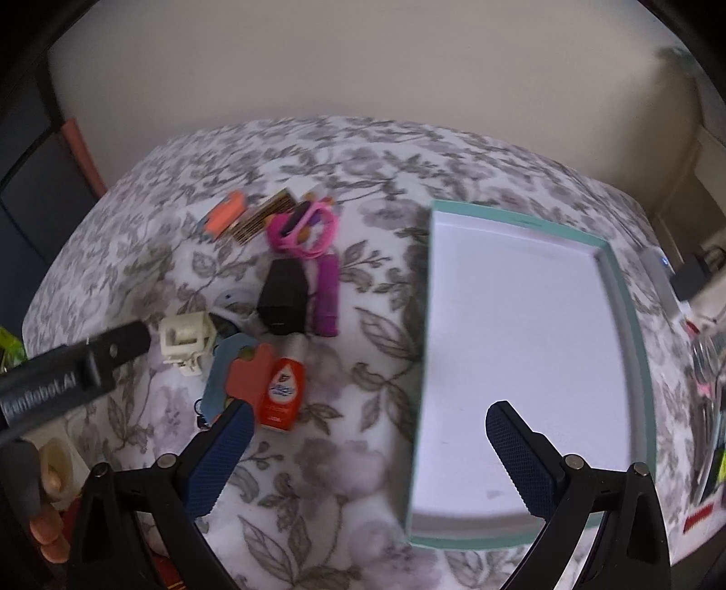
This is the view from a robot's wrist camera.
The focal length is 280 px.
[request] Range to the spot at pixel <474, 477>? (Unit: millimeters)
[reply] ~164mm.
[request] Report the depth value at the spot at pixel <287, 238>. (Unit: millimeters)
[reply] ~227mm.
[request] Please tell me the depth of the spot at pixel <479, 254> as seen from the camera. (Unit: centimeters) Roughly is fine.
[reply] ~26cm.
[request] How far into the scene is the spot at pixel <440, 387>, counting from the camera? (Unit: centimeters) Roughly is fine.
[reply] ~20cm.
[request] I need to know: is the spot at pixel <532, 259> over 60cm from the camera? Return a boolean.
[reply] False
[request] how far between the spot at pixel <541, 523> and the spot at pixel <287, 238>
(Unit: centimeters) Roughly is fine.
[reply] ~31cm.
